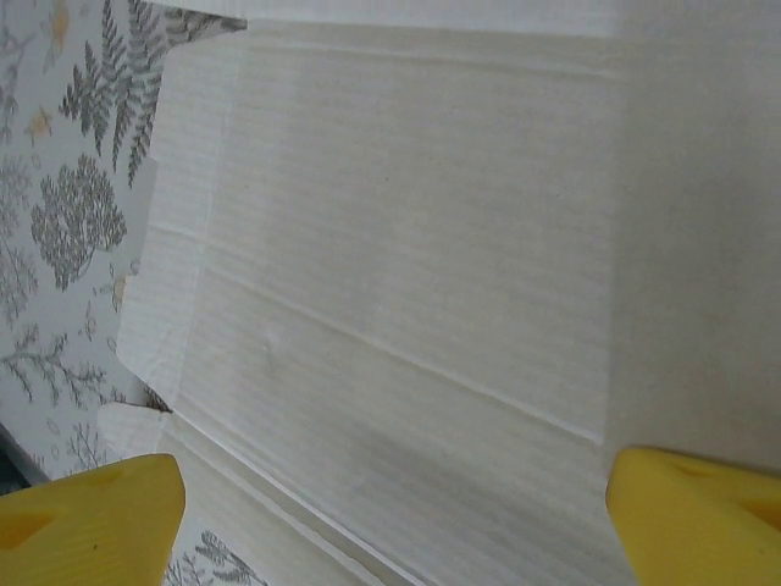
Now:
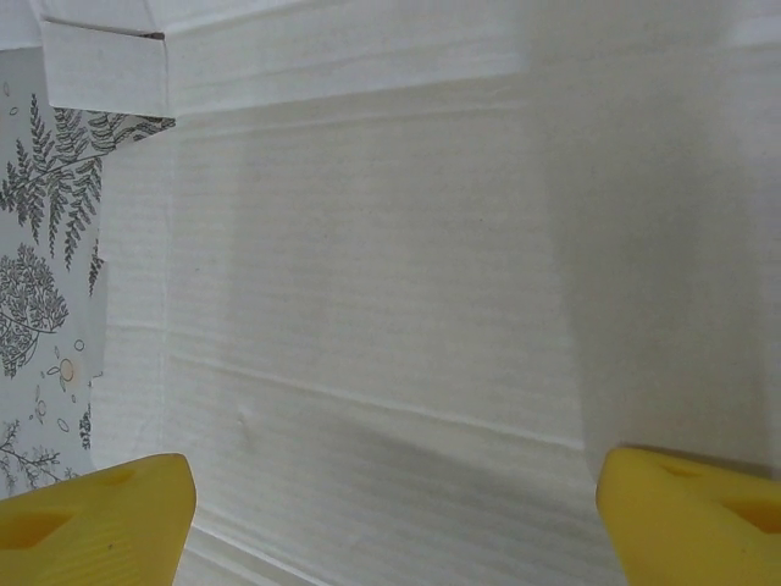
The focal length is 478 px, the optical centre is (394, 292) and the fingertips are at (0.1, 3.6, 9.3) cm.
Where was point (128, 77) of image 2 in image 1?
out of view
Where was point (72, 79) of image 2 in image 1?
out of view
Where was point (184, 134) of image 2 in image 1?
[255, 41]
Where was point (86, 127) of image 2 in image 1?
[162, 34]
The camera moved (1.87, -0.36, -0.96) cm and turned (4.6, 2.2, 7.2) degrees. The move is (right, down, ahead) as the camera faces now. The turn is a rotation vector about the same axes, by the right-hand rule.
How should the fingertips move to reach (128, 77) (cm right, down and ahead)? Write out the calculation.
Match in image 1: out of view, so can't triangulate
Depth by eye ≈ 14.7 cm
Right of the camera = (x - centre x) · depth / focal length = (128 - 394) · 14.7 / 478 = -8.2 cm
Down from the camera = (y - centre y) · depth / focal length = (77 - 292) · 14.7 / 478 = -6.6 cm
From the fingertips = (right, down, depth) - fingertips = (-8.2, -6.6, 14.7) - (0.1, 3.6, 9.3) = (-8.3, -10.2, 5.4) cm
Would the fingertips close on that exact spot? no
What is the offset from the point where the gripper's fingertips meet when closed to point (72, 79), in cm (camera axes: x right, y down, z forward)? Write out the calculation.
Match in image 1: out of view, so can't triangulate
Depth by eye ≈ 14.1 cm
Right of the camera ≈ -9.6 cm
Down from the camera ≈ -6.4 cm
From the fingertips = (right, down, depth) - fingertips = (-9.6, -6.4, 14.1) - (0.1, 3.6, 9.3) = (-9.7, -10.0, 4.8) cm
Would the fingertips close on that exact spot? no
